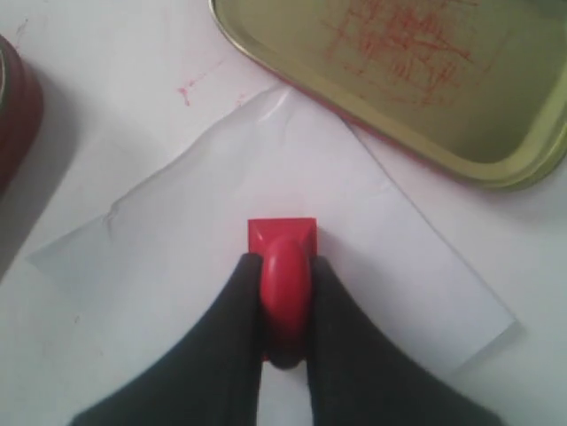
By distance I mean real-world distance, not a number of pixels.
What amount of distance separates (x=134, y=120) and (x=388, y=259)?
96 mm

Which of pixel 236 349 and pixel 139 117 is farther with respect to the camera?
pixel 139 117

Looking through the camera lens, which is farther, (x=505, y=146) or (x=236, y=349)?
(x=505, y=146)

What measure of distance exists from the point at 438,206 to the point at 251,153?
0.210 feet

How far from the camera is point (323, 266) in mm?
109

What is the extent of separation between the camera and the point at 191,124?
0.15 m

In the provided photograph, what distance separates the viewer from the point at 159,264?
141 millimetres

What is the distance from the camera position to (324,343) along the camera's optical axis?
0.08m

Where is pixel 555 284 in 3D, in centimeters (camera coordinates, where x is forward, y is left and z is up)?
(14.0, -8.7, -2.9)

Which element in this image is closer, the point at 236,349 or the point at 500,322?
the point at 236,349

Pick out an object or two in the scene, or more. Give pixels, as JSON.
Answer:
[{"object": "red stamp", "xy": [283, 234]}]

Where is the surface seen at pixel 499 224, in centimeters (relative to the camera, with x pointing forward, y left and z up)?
(14.3, -7.0, -1.0)

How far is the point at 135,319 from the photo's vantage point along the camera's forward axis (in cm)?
13.9

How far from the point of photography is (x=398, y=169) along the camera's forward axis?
145 millimetres

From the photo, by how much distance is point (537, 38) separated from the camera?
14.8 cm

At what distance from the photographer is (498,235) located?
142 mm

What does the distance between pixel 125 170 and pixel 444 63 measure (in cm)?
11.2

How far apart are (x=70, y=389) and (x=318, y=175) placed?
0.10 metres
